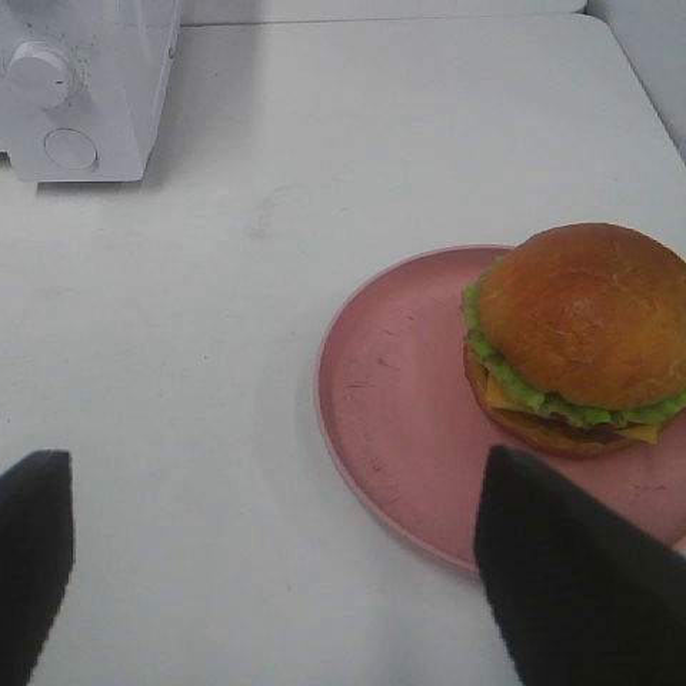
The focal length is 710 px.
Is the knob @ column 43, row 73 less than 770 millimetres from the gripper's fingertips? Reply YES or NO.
YES
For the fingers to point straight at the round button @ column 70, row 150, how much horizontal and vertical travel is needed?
133 millimetres left, 2 millimetres up
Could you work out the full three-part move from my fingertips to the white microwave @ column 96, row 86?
105 millimetres left, 46 millimetres up, 380 millimetres forward
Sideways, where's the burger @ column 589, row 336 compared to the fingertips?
140 millimetres right
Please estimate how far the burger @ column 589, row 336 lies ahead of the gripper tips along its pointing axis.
183 millimetres
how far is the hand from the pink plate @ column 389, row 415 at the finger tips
283 millimetres
